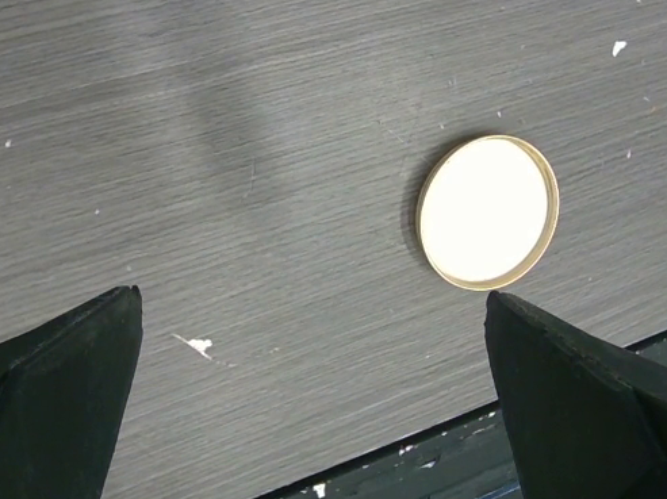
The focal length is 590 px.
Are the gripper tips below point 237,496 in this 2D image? No.
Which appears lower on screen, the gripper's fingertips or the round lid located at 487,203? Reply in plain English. The gripper's fingertips are lower in the photo.
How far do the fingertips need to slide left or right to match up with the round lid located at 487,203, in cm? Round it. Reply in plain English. Compared with the fingertips, the round lid located at 487,203 sits off to the side by 9 centimeters to the right.
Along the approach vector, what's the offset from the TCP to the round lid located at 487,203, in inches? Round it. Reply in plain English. Along the gripper's pointing direction, the round lid located at 487,203 lies ahead of the fingertips by 5 inches.
